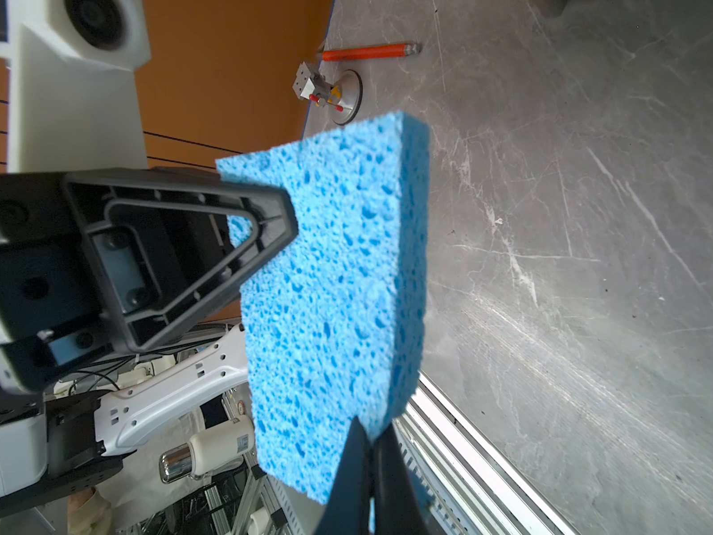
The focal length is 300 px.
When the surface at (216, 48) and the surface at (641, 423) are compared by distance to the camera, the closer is the surface at (641, 423).
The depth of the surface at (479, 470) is 331 millimeters.
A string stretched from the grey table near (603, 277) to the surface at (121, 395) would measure 519 millimeters.
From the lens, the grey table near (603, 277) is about 239 millimeters away.
